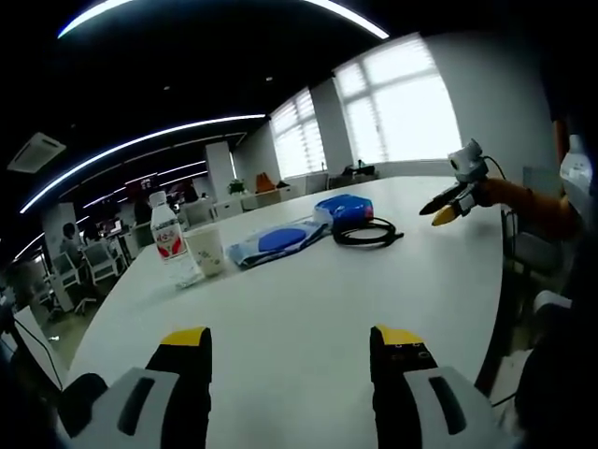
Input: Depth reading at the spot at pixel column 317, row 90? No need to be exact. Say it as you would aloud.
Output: Two hundred ninety-six centimetres
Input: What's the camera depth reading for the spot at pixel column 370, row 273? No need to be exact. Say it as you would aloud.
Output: Twenty-six centimetres
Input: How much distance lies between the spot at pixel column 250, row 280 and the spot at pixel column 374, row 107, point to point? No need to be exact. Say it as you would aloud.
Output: Three hundred six centimetres
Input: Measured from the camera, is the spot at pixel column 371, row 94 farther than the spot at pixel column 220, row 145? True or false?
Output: False
